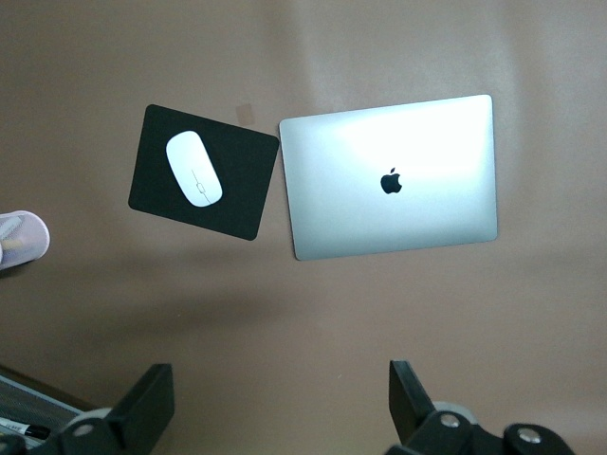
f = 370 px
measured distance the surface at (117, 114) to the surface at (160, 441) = 54.6 centimeters
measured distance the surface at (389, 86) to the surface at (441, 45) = 9.0 centimeters
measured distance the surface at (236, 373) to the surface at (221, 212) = 26.5 centimeters
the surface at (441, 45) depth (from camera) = 50.8 centimeters
